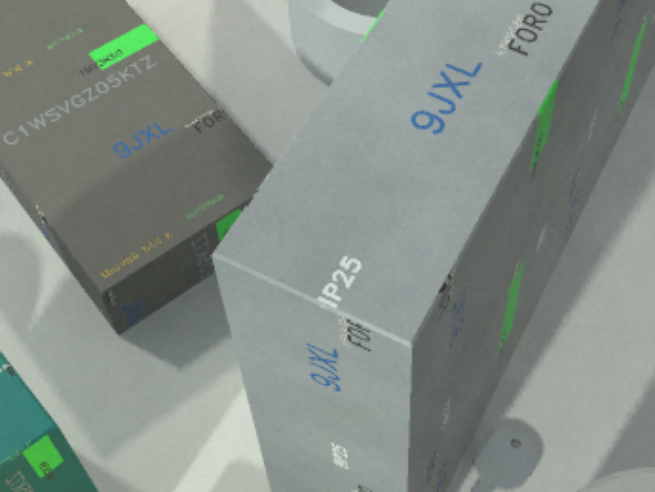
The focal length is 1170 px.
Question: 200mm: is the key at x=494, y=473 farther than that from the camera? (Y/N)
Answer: Y

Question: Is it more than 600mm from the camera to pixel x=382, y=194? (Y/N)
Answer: N

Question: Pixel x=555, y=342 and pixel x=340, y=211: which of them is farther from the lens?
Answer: pixel x=555, y=342

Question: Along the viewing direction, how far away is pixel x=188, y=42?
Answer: 573mm

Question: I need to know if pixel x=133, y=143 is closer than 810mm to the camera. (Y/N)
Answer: Y

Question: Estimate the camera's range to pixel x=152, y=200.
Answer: 486mm

